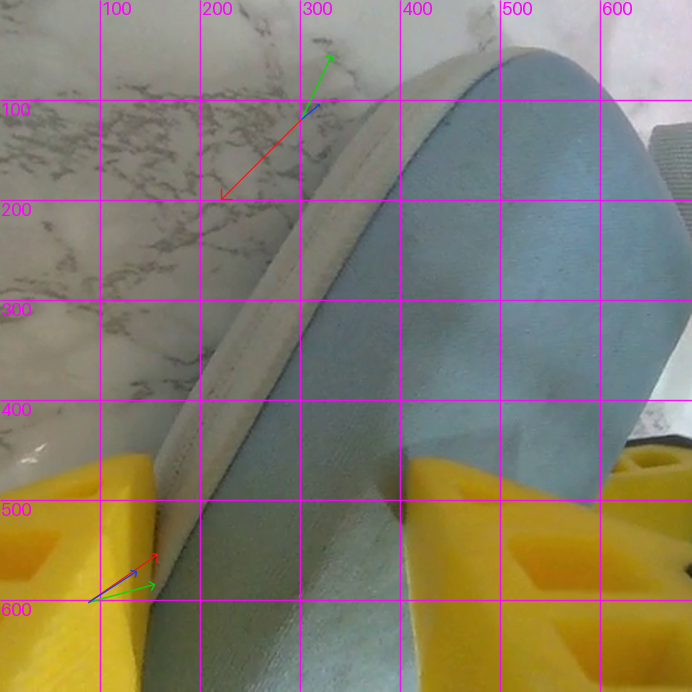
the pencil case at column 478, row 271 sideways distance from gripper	Right by 2.9 cm
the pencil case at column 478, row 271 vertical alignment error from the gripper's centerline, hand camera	Up by 2.7 cm
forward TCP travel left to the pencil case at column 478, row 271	1.6 cm
